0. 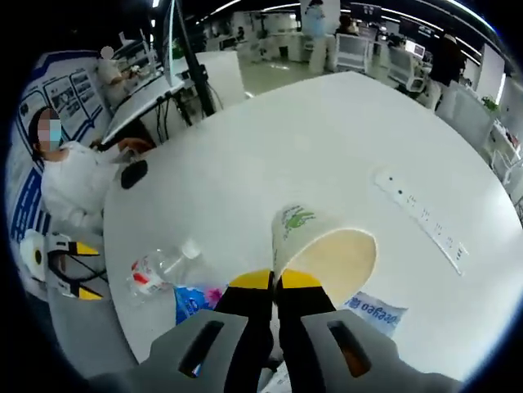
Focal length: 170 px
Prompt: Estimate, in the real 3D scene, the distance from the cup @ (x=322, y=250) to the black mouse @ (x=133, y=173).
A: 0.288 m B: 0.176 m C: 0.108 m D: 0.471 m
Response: D

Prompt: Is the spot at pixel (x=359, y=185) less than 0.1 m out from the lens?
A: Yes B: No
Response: B

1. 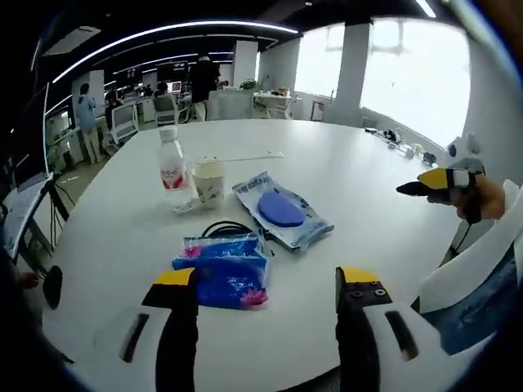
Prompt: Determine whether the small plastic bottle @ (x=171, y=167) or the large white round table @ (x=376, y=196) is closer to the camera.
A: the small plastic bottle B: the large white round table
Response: A

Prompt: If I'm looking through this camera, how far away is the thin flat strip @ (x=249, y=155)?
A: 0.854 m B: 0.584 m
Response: B

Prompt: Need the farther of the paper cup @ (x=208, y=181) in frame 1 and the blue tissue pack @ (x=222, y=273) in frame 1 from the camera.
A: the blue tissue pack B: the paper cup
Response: B

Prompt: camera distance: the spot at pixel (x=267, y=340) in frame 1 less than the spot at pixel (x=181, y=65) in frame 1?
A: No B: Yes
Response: B

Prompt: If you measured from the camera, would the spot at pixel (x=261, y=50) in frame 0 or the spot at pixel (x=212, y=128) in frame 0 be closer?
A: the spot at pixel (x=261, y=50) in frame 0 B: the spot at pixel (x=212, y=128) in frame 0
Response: B

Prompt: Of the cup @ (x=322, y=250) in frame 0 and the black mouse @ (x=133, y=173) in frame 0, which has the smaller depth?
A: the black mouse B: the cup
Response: B

